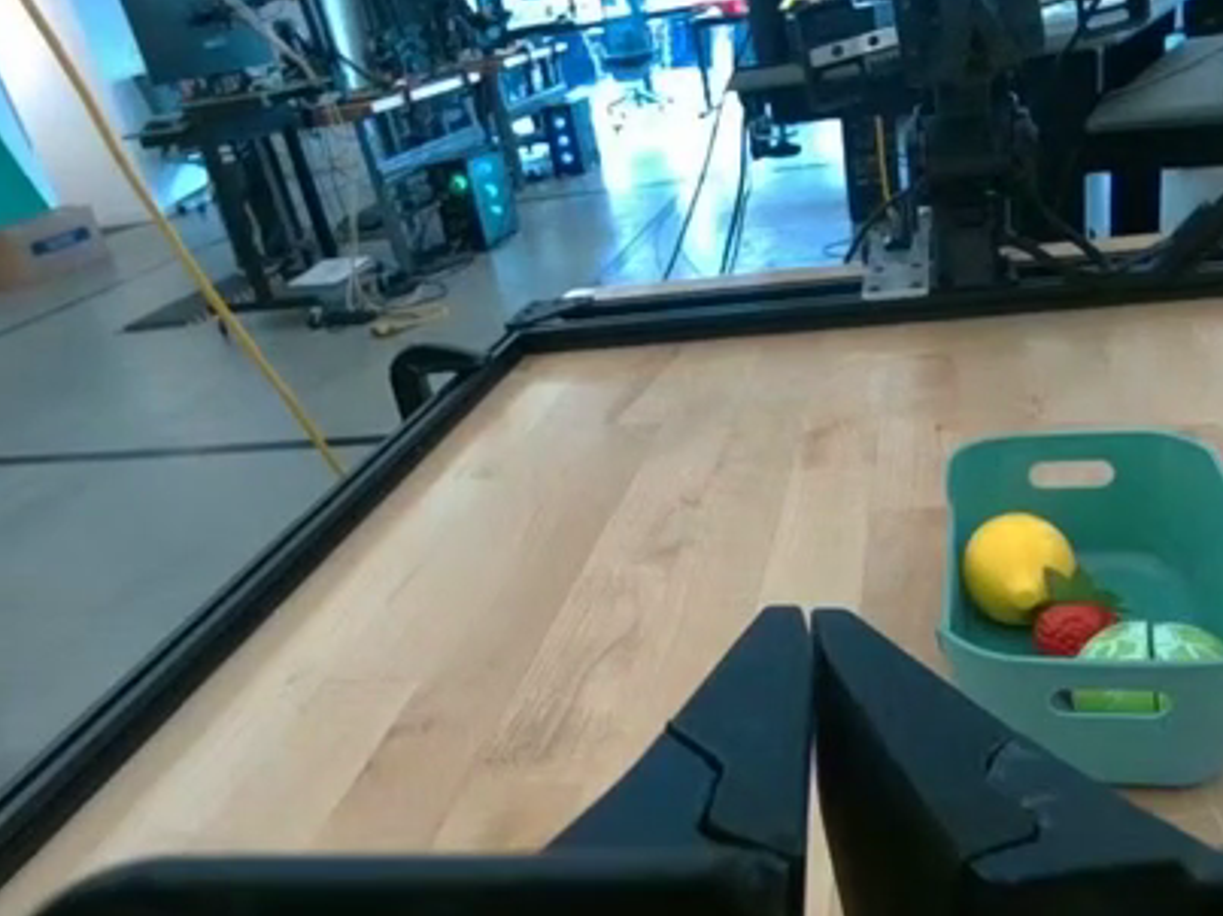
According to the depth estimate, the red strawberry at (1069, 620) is 34 cm from the camera.
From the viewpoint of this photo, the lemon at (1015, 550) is 37 cm away.
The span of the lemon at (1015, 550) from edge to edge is 4 cm.
